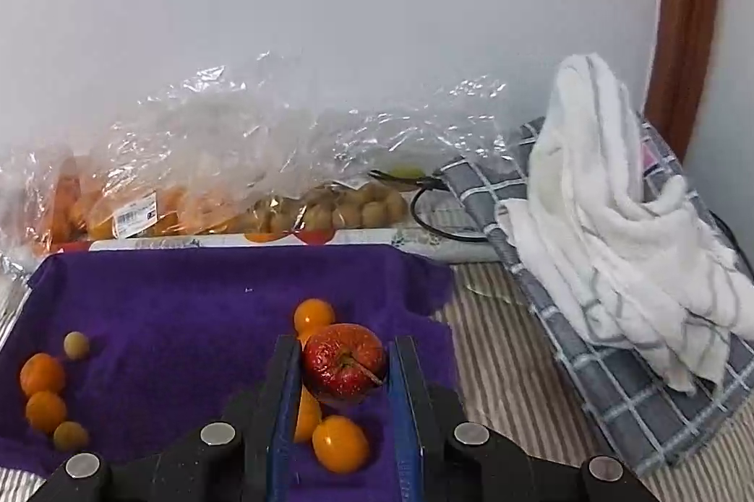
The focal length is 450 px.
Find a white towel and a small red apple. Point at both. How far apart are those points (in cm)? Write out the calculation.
White towel: at (638, 274), depth ≈ 25.2 cm
Small red apple: at (345, 358), depth ≈ 11.0 cm
Gap across the image ≈ 19.8 cm
Depth gap = 25.2 - 11.0 = 14.2 cm
Distance = sqrt(gap across the image^2 + depth gap^2) = sqrt(19.8^2 + 14.2^2) = 24.4 cm
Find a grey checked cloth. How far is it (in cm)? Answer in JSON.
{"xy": [650, 424], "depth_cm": 22.1}
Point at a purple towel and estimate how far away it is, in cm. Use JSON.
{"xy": [184, 329], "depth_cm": 34.1}
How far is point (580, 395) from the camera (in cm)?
25.6
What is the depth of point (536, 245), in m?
0.302
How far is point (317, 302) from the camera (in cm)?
32.3
